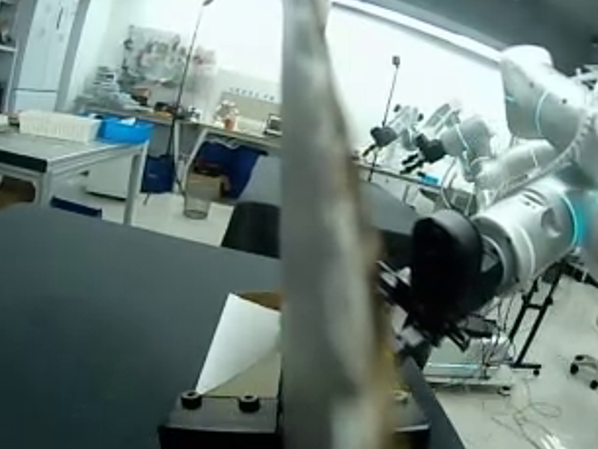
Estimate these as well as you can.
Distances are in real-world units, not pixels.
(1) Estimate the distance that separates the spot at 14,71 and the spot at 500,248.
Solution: Around 12.6 ft
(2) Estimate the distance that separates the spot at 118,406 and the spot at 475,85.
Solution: Around 17.9 ft
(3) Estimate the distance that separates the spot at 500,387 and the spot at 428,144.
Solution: Around 4.3 ft
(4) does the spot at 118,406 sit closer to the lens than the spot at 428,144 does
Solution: Yes
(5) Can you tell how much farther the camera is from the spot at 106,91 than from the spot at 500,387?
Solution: Around 7.2 ft
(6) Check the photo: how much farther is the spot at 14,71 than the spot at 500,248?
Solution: Around 7.9 ft
